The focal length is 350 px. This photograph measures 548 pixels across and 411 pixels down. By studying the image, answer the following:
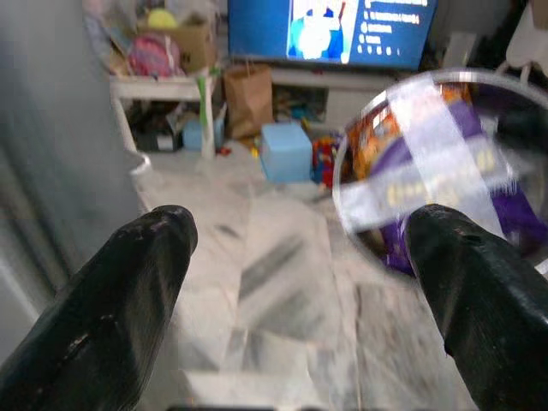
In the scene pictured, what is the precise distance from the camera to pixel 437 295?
0.272 feet

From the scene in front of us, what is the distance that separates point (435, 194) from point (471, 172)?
2.7 cm

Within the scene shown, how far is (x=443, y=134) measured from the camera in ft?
0.764

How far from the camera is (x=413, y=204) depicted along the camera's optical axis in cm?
22.6

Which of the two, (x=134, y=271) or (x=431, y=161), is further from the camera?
(x=431, y=161)

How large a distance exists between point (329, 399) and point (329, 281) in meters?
0.371

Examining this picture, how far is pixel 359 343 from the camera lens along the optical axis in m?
0.987

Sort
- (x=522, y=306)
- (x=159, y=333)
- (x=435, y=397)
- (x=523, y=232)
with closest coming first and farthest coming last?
(x=522, y=306) → (x=159, y=333) → (x=523, y=232) → (x=435, y=397)

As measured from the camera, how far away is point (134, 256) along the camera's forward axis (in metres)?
0.070

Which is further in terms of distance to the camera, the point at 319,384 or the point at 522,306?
the point at 319,384

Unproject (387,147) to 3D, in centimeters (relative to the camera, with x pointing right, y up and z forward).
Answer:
(7.9, 4.0, 24.1)

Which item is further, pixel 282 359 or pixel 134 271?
pixel 282 359

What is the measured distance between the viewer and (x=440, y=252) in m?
0.083

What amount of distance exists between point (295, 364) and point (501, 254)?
3.166ft

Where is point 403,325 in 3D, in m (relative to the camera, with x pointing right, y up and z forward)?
(0.387, -0.359, 1.035)

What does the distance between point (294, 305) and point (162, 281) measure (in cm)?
104.5

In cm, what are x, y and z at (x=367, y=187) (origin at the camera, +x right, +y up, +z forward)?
(6.4, 1.3, 24.0)

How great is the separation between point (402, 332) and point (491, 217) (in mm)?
919

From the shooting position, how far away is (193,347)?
3.164 feet

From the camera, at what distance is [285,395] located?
34.71 inches

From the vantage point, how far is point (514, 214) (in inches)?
8.23

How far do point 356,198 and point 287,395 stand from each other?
0.806 metres

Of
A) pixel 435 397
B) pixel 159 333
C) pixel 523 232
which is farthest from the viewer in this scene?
pixel 435 397
